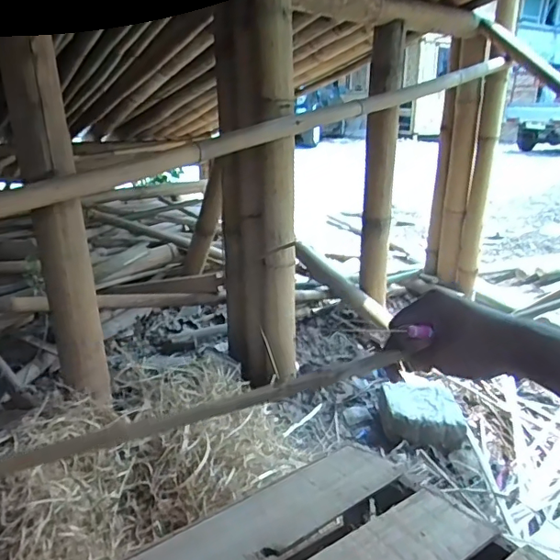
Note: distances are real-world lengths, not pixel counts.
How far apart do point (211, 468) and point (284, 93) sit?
85.8 centimetres

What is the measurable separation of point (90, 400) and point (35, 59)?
713 mm

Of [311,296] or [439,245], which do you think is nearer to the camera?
[311,296]

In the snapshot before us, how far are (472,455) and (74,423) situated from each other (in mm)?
933

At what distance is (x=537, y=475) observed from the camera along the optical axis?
1239 mm

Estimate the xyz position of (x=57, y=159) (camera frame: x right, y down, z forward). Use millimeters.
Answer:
(-445, -241, 1020)

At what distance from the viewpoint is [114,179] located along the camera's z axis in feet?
3.287

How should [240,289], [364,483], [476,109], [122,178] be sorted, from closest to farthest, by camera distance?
[364,483] < [122,178] < [240,289] < [476,109]

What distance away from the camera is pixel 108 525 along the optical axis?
0.916m

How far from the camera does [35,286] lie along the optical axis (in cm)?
130.8

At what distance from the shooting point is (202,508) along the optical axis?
0.938 meters

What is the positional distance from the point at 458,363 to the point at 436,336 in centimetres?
3.0

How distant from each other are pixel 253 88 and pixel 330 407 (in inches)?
34.99

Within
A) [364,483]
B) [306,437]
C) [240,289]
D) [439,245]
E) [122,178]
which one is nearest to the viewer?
[364,483]

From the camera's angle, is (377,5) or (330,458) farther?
(377,5)

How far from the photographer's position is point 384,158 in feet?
5.531

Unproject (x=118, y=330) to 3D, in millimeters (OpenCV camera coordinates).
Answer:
(-558, 173, 1769)

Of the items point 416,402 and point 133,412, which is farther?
point 416,402

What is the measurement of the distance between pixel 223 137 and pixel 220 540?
3.288 feet

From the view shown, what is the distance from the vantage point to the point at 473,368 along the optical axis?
1.444 feet

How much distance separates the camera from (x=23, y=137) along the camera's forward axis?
100.0 centimetres

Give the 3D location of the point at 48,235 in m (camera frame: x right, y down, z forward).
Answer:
(-0.483, -0.093, 1.064)

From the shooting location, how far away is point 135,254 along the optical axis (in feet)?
5.771
